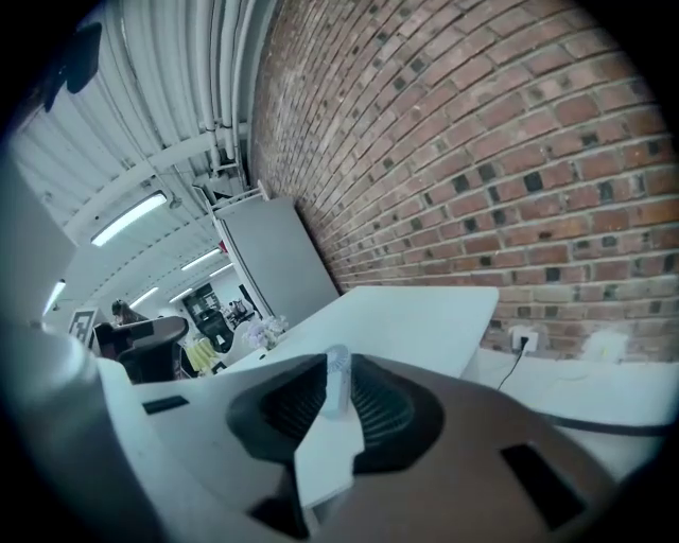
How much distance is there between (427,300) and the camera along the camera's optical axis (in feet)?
1.251

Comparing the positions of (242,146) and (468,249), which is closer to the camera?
(468,249)

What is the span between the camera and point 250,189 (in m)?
2.221

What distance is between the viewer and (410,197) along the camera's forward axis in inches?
19.28

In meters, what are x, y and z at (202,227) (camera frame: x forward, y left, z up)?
(2.780, 3.009, 1.040)

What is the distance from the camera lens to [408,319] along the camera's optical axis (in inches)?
13.79

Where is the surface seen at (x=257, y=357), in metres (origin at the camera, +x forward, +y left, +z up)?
(0.517, 0.308, -0.305)

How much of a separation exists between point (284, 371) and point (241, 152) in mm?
2598

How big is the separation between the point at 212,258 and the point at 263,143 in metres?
4.067

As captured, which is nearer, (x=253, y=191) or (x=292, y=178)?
(x=292, y=178)

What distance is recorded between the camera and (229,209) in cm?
140.0

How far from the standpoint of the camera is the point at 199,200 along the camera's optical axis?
2.197 m

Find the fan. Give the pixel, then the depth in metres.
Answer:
(337,374), 0.239 metres

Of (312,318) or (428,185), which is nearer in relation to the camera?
(428,185)

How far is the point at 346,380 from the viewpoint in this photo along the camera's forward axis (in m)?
0.232

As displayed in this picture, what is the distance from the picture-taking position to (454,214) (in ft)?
1.314

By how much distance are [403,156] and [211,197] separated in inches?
111.49

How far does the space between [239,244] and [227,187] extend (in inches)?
69.54
